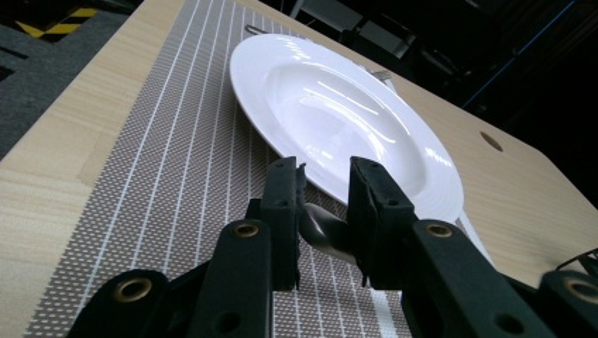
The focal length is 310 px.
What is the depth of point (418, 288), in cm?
6.9
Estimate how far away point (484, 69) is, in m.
2.253
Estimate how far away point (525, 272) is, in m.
0.284
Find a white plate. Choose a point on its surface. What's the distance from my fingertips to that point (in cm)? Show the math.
Where the fingertips would meet: at (325, 189), depth: about 11.4 cm
White plate: at (325, 111), depth: about 29.0 cm
Ahead = object depth - fingertip depth = 29.0 - 11.4 = 17.6 cm
Right of the fingertips: about 1.5 cm
Down from the fingertips: about -6.2 cm
Total distance = sqrt(ahead^2 + right^2 + down^2) = sqrt(17.6^2 + 1.5^2 + (-6.2)^2) = 18.7 cm
